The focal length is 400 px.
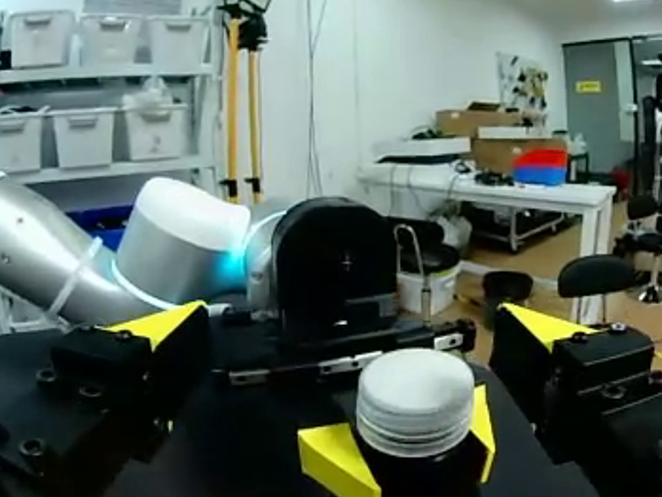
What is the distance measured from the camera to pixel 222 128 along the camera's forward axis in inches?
68.45

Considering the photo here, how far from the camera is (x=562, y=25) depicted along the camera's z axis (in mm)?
3853

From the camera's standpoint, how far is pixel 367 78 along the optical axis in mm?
2531

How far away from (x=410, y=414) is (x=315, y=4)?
2.65m

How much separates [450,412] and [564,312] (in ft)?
7.12

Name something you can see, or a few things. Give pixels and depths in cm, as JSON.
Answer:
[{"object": "cap", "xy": [420, 404], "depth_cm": 11.5}]

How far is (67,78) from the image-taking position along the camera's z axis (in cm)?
131.8

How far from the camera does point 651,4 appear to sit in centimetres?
268.7

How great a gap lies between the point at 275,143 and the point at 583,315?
6.106 ft

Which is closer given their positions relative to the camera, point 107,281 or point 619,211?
point 107,281

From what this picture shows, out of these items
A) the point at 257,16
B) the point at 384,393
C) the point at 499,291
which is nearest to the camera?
the point at 384,393

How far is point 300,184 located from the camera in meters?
2.42

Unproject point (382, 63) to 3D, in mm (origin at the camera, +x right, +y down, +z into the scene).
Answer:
(354, -1290, 2574)

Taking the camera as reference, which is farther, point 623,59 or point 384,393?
point 623,59

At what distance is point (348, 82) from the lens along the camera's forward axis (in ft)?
8.07

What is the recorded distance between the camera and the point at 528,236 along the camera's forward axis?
3033mm

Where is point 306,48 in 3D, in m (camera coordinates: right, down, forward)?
(-0.167, -1.226, 2.249)

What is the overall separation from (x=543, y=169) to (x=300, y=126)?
55.92 inches
